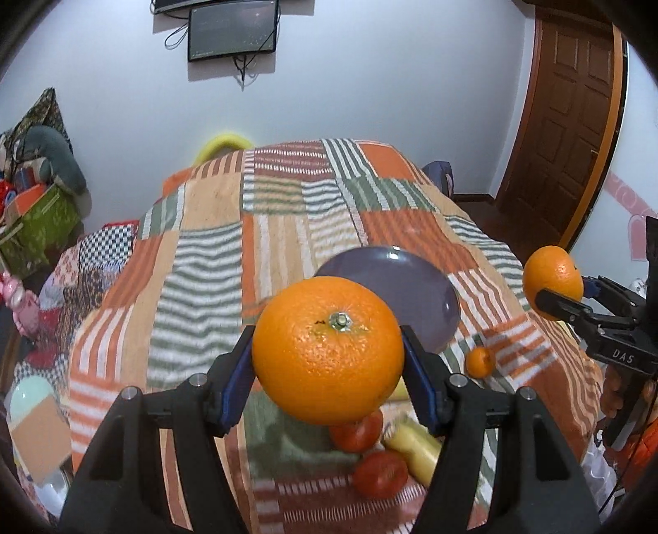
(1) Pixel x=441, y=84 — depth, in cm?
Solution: 114.0 centimeters
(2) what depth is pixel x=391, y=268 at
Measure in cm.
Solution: 36.0 centimeters
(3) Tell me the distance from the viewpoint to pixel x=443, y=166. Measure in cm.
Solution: 131.2 centimeters
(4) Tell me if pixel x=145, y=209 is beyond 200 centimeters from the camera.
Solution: no
